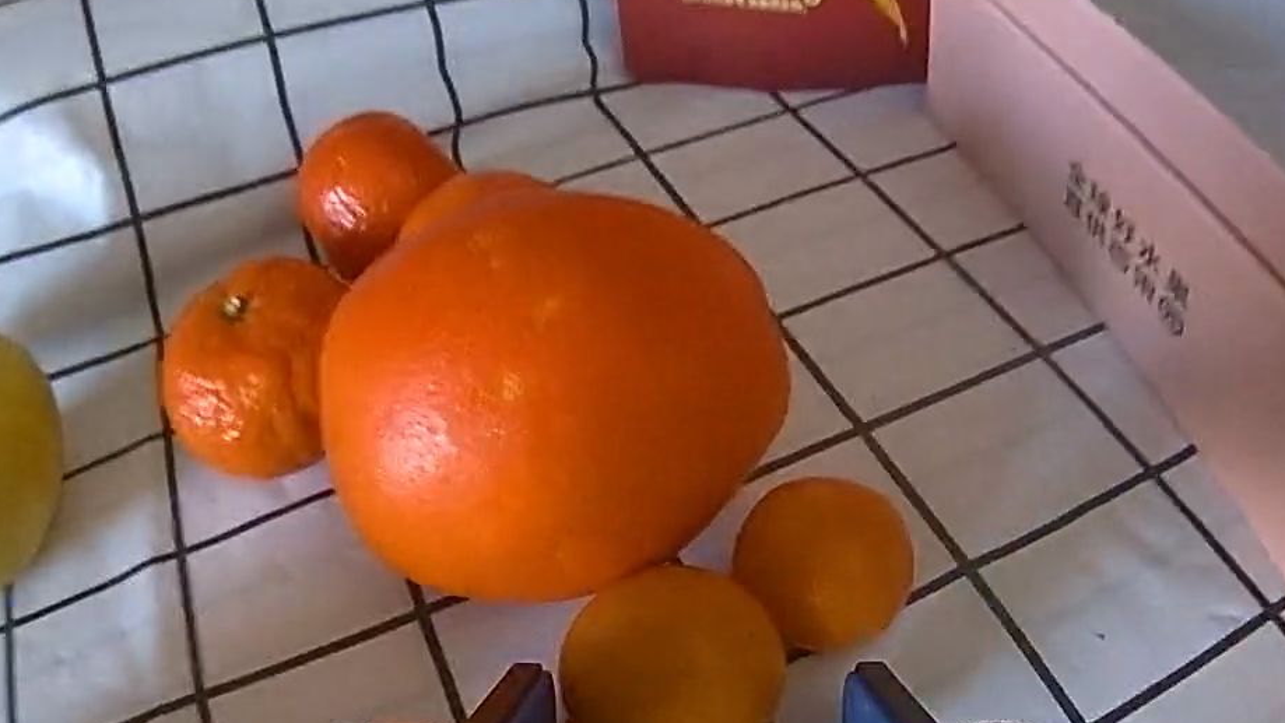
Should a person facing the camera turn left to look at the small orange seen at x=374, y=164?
No.
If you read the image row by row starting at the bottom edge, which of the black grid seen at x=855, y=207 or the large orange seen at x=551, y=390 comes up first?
The large orange.
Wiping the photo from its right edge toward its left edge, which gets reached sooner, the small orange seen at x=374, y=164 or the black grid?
The black grid.
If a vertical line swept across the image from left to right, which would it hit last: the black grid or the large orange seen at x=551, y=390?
The black grid.
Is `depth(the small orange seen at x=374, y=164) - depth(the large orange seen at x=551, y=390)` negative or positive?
Positive.
